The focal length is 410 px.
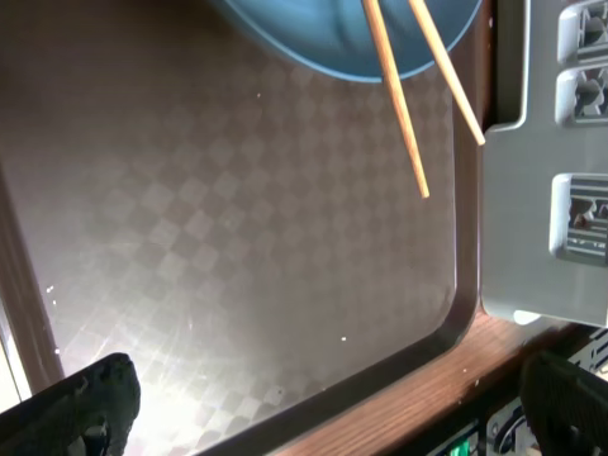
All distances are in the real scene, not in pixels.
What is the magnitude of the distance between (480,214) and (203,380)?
0.230 metres

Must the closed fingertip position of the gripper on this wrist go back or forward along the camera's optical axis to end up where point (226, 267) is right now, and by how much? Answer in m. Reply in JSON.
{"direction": "forward", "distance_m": 0.129}

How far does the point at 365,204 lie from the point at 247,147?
0.292ft

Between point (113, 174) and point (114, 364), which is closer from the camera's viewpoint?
point (114, 364)

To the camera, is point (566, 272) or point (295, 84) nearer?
point (295, 84)

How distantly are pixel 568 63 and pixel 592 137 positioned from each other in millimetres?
54

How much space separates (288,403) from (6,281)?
168 mm

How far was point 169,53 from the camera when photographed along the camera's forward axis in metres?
0.193

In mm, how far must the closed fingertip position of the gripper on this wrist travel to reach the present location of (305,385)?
183

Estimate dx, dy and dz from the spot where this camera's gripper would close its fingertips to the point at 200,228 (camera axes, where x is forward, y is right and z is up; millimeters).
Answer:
(119, -57, 34)

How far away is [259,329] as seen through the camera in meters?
0.241

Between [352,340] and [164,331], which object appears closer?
[164,331]

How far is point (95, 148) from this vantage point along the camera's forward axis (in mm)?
184

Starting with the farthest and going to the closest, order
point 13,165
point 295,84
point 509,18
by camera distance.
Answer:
point 509,18 > point 295,84 > point 13,165

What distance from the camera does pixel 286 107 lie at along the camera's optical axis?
229 mm

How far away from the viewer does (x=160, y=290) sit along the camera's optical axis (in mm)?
208

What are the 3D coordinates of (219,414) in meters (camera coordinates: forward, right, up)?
(0.236, -0.048, -0.106)

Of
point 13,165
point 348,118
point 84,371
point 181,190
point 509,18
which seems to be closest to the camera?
point 84,371

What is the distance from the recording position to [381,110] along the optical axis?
0.863 ft

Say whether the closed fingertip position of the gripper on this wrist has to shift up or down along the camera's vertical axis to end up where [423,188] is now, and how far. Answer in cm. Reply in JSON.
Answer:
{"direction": "up", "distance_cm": 5.3}

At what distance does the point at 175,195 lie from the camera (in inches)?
8.06

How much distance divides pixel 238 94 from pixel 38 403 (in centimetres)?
17.3

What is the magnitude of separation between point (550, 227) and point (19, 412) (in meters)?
0.337

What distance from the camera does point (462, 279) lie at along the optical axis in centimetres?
32.8

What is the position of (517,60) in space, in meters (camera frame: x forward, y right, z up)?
(0.302, 0.162, 0.128)

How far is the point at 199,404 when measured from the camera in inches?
9.00

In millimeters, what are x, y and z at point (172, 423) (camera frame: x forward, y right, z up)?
(222, -70, -104)
